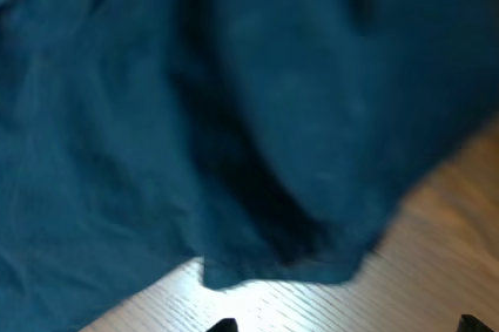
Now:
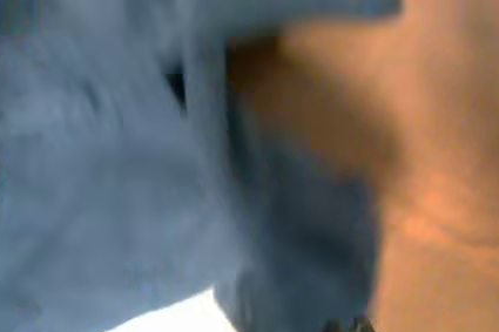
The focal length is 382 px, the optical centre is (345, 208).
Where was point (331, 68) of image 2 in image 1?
out of view
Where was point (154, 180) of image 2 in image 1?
[217, 210]
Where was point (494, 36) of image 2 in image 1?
out of view
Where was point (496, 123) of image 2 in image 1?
out of view
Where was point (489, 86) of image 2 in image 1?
out of view
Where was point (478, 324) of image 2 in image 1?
out of view
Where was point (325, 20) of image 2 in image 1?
out of view
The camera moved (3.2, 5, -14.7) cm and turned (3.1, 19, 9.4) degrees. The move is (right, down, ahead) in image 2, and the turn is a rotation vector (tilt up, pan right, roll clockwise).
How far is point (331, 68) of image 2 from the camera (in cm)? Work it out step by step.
In image 1: out of view, so can't triangulate
Depth by eye ≈ 33.4 cm
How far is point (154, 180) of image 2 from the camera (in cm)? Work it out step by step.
In image 1: (217, 210)
Lens distortion: small
Without the rotation = (217, 210) rotated by (-3.1, -19, -9.4) degrees = (56, 270)
Shift in x = 56 − 154 = -98 px
Pixels from centre = 56 − 345 = -289 px
Depth = (focal length × move right − pixels from centre × move ahead) ÷ shift = (382 × 3.2 − (-289) × (-14.7)) ÷ (-98) = (1222.4 − 4248.3) ÷ (-98) = -3025.9 ÷ (-98) = 30.9 cm
